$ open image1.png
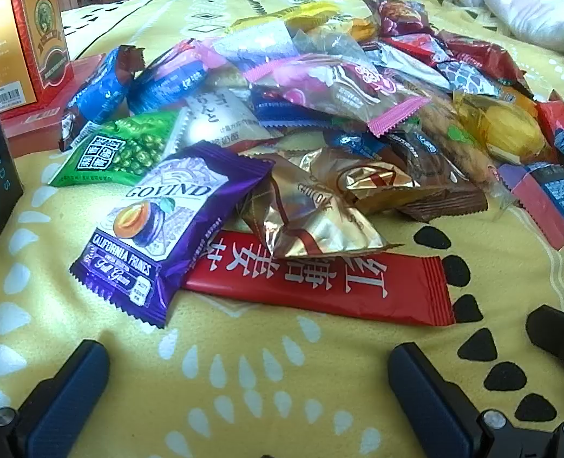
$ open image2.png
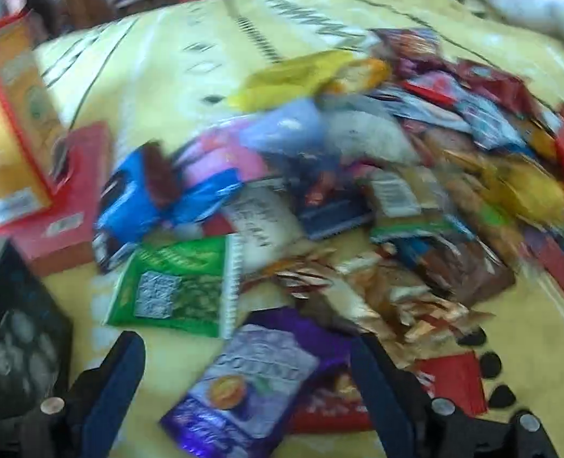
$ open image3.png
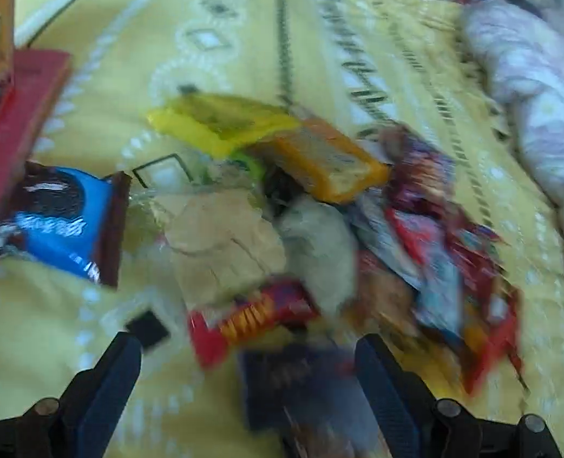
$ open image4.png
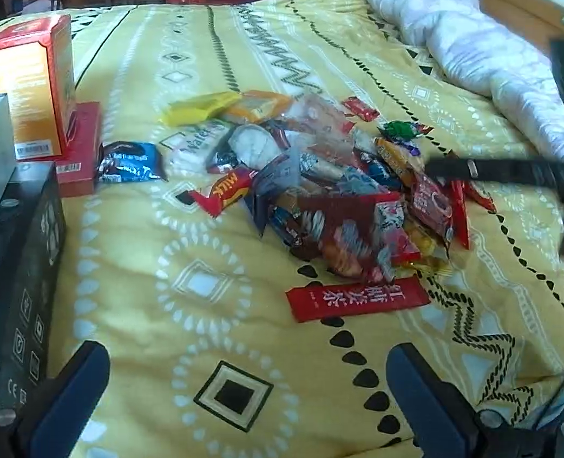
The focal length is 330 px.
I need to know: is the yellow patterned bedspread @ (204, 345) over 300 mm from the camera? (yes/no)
No

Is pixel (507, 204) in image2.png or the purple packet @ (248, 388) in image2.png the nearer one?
purple packet @ (248, 388) in image2.png

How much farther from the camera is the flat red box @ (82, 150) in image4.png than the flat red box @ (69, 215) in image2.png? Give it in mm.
108

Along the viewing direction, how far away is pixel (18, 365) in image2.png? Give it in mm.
96

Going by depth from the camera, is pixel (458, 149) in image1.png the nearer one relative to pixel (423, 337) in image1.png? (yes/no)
No

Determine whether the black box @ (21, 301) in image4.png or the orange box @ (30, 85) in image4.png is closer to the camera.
black box

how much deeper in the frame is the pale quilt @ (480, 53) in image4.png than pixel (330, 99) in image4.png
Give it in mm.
128

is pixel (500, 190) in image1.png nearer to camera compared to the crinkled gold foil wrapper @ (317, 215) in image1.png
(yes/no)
No

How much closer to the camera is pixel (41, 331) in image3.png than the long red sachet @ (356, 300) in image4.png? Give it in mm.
150

